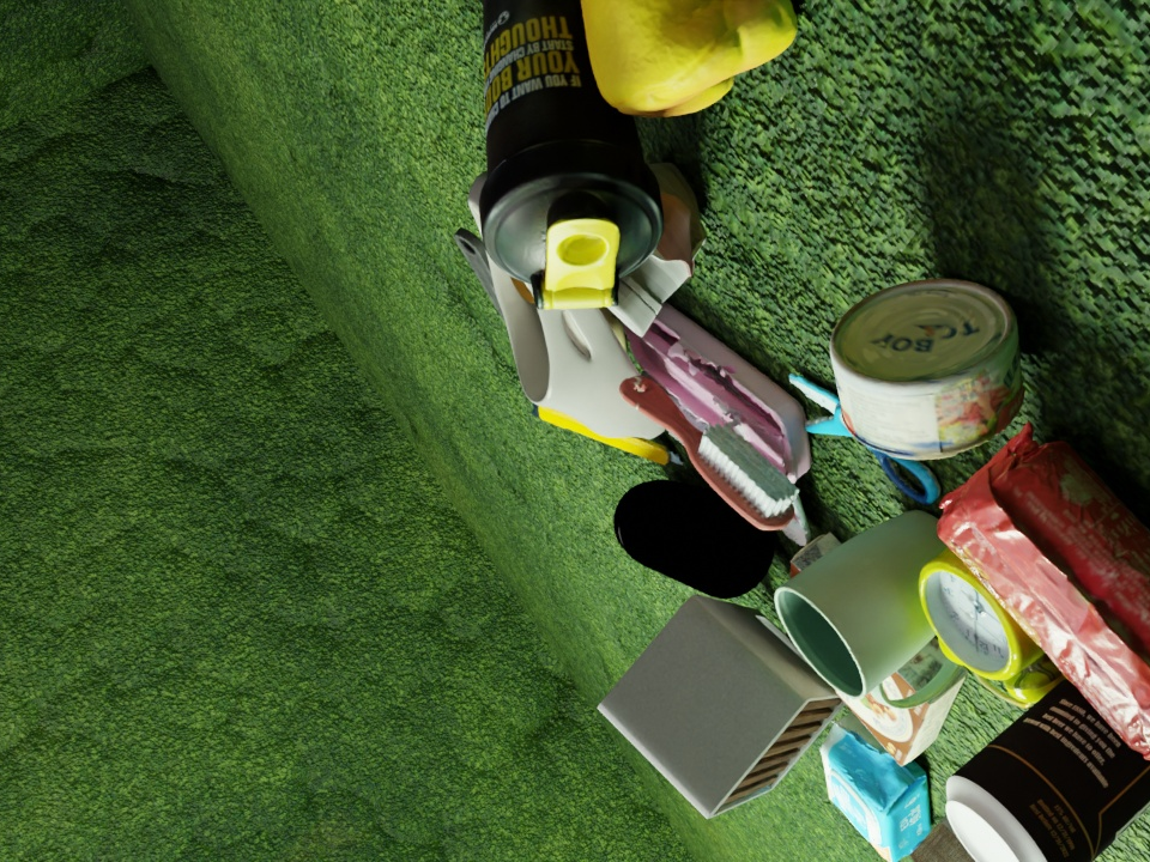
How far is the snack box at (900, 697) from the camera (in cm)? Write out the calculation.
Edge pixels: (790, 560), (941, 729)
Actual size across the line of sight ≈ 17.2 cm
Size in pixels = sqrt((941 - 790)^2 + (729 - 560)^2) = 227 px
Focal length ≈ 1100 px
Depth = focal length * actual size / size in pixels = 1100 * 17.2 / 227 = 83.3 cm
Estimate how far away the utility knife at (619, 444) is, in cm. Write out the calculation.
Edge pixels: (535, 412), (674, 459)
Actual size across the line of sight ≈ 14.0 cm
Size in pixels = sqrt((674 - 535)^2 + (459 - 412)^2) = 147 px
Depth = focal length * actual size / size in pixels = 1100 * 14.0 / 147 = 104.8 cm
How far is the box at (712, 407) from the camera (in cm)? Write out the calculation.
Edge pixels: (625, 334), (805, 513)
Actual size across the line of sight ≈ 19.5 cm
Size in pixels = sqrt((805 - 625)^2 + (513 - 334)^2) = 254 px
Depth = focal length * actual size / size in pixels = 1100 * 19.5 / 254 = 84.4 cm
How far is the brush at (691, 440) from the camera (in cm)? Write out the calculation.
Edge pixels: (623, 380), (785, 529)
Actual size across the line of sight ≈ 15.6 cm
Size in pixels = sqrt((785 - 623)^2 + (529 - 380)^2) = 220 px
Depth = focal length * actual size / size in pixels = 1100 * 15.6 / 220 = 78.0 cm
